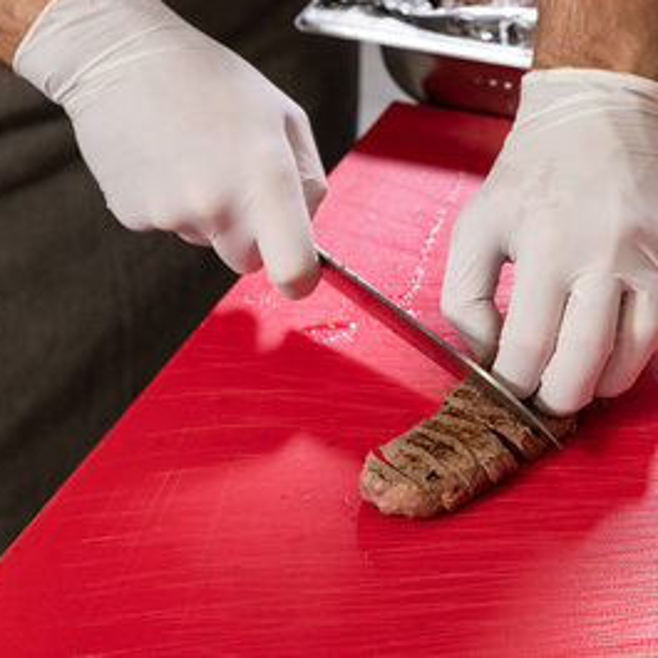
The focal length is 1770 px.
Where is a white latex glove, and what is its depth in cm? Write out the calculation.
Location: (572, 239)
Endpoints: (542, 408), (602, 73)
Apparent size = √((602 - 542)² + (408 - 73)²) = 340 px
True size ≈ 16.4 cm
Distance = focal length × true size / apparent size = 1770 × 16.4 / 340 = 85.4 cm
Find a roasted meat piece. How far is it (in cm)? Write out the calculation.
Location: (453, 455)
Endpoints: (361, 492), (574, 418)
Apparent size = √((574 - 361)² + (492 - 418)²) = 225 px
True size ≈ 10.6 cm
Distance = focal length × true size / apparent size = 1770 × 10.6 / 225 = 83.4 cm
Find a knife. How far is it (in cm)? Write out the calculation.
Location: (425, 341)
Endpoints: (316, 252), (559, 443)
Apparent size = √((559 - 316)² + (443 - 252)²) = 309 px
True size ≈ 15.0 cm
Distance = focal length × true size / apparent size = 1770 × 15.0 / 309 = 85.9 cm
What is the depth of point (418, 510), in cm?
81.8
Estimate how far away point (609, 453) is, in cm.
85.2
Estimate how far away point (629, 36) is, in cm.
90.7
